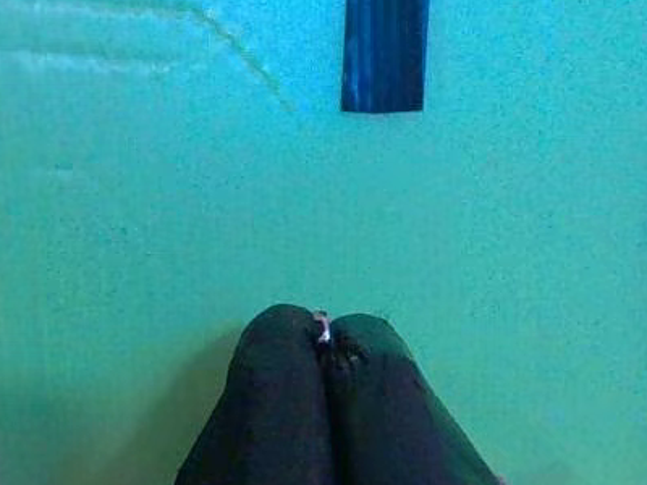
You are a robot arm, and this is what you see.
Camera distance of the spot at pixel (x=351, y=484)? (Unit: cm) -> 6.4
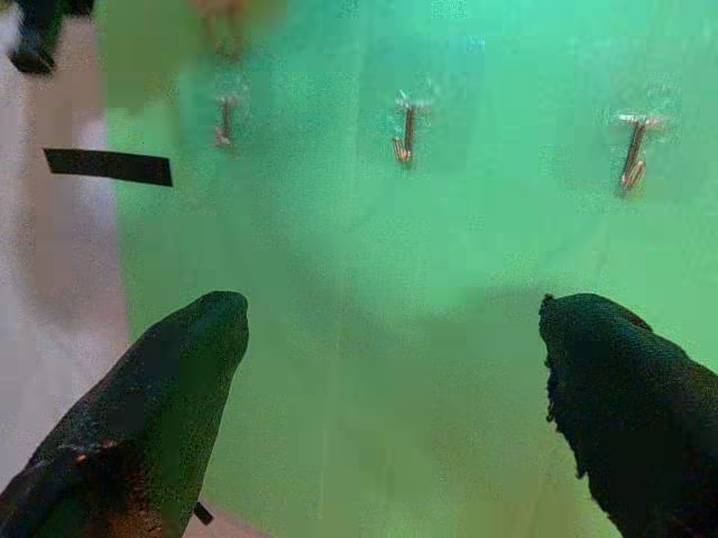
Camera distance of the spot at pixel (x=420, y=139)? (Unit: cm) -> 20.2
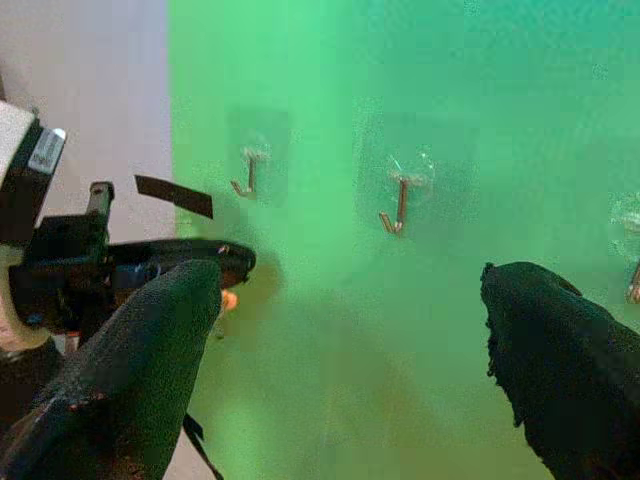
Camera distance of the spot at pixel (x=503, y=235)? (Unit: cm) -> 15.4
